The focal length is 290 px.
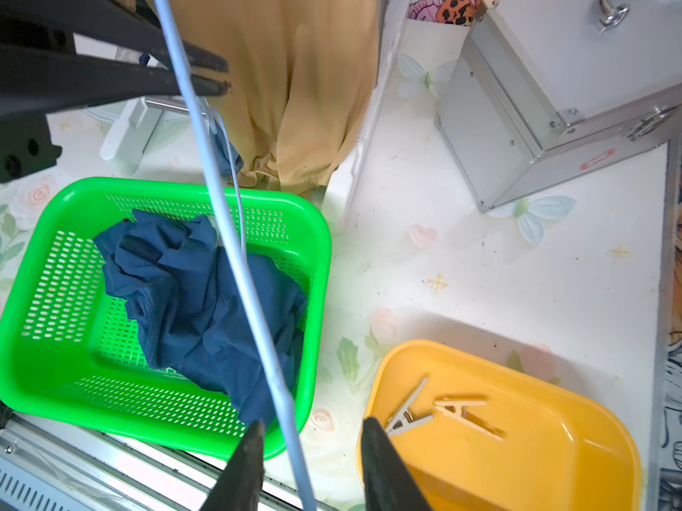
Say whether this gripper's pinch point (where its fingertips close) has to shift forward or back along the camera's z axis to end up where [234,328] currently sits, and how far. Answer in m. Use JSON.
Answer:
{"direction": "forward", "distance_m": 0.203}

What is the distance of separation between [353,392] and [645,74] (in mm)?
406

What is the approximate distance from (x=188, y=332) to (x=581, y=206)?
0.53m

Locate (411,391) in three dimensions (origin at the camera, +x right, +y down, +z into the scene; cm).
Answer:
(8.6, 15.8, 35.9)

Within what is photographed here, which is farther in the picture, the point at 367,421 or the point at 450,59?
the point at 450,59

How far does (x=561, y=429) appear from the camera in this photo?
1.138 feet

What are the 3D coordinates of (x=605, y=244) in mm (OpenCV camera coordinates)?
(342, -12, 411)

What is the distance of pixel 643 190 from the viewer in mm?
430

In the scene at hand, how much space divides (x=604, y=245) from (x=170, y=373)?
23.40 inches

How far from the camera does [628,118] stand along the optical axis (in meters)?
0.30

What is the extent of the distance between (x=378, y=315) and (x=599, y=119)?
280mm

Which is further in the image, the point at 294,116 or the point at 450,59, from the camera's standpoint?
the point at 450,59

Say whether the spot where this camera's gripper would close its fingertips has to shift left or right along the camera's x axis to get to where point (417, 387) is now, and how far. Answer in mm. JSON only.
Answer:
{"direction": "right", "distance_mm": 101}

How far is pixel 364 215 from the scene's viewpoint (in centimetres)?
42.9

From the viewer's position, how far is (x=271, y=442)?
0.861 feet

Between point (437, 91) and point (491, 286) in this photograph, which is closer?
point (491, 286)

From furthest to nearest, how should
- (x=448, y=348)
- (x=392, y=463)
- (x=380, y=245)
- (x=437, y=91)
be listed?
(x=437, y=91) > (x=380, y=245) > (x=448, y=348) > (x=392, y=463)

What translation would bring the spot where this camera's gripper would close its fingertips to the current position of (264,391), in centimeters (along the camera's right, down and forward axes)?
(-6.6, 6.8, 17.3)

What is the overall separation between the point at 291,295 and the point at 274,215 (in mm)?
95

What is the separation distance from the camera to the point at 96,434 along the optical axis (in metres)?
0.35

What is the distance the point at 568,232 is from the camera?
1.366 ft

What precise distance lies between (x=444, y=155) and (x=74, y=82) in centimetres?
44.3

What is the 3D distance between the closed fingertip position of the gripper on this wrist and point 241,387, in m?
0.23

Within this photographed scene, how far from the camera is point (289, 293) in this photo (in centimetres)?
34.0

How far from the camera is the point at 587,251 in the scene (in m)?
0.41

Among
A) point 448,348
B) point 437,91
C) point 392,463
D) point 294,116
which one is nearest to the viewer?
point 392,463

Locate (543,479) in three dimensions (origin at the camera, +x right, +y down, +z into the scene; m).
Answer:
(0.224, 0.234, 0.334)
